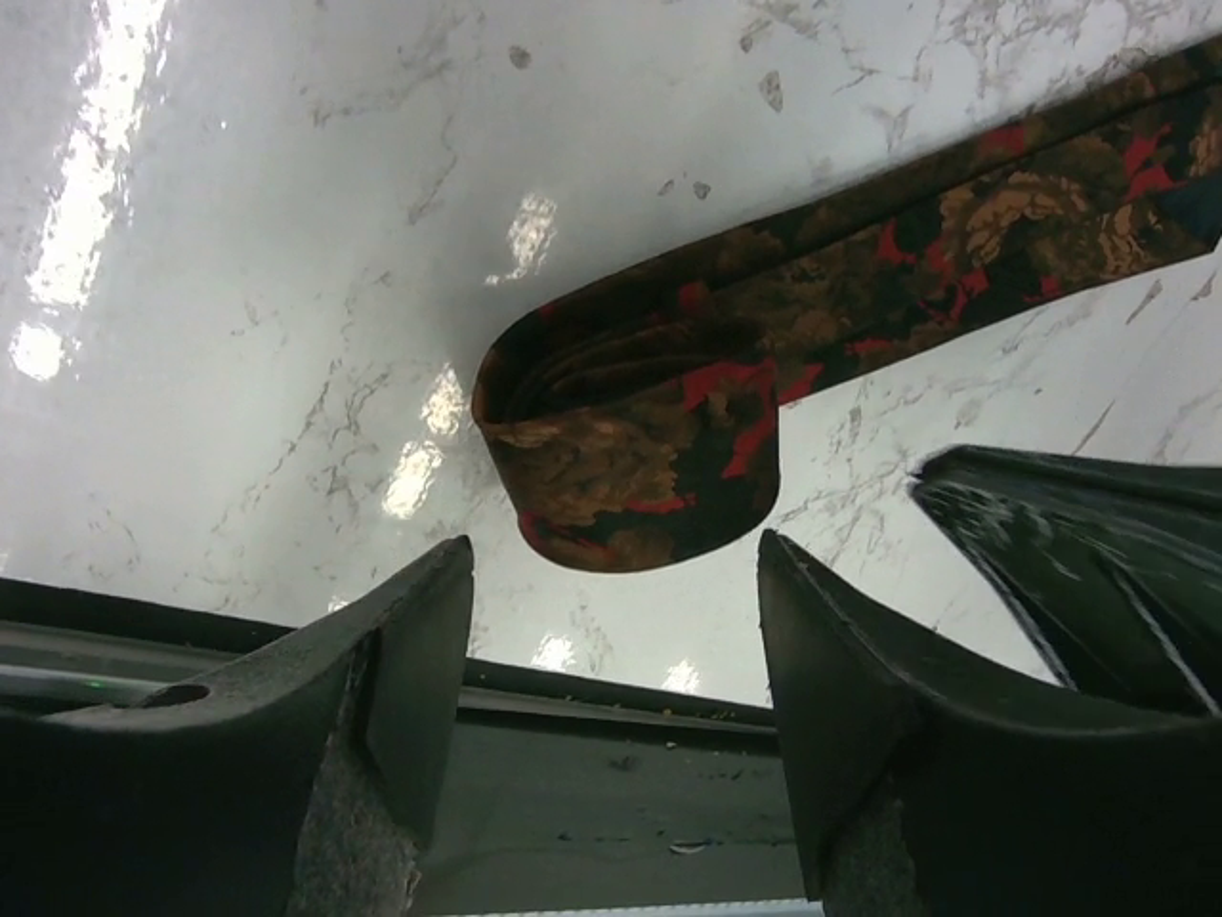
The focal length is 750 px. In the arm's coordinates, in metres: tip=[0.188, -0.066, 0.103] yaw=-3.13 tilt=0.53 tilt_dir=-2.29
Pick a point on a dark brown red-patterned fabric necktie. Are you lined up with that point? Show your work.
Dark brown red-patterned fabric necktie: at (625, 402)
Where the gripper would land: (546, 452)
Offset right in the image ≈ 0.019 m
Offset up in the image ≈ 0.012 m
Image right, in the arm's axes = (cos(yaw), sin(yaw)) = (cos(-3.13), sin(-3.13)) = (-1.000, -0.012)
Image up, in the arm's axes = (-sin(yaw), cos(yaw)) = (0.012, -1.000)
Move = offset right × image right + offset up × image up = 0.019 × (-1.000, -0.012) + 0.012 × (0.012, -1.000) = (-0.019, -0.012) m
New position = tip + move = (0.188, -0.066) + (-0.019, -0.012) = (0.169, -0.078) m
Distance to move = √((-0.019)² + (-0.012)²) = 0.022 m
Lined up (within 0.02 m)? 0.022 ≥ 0.02, so no
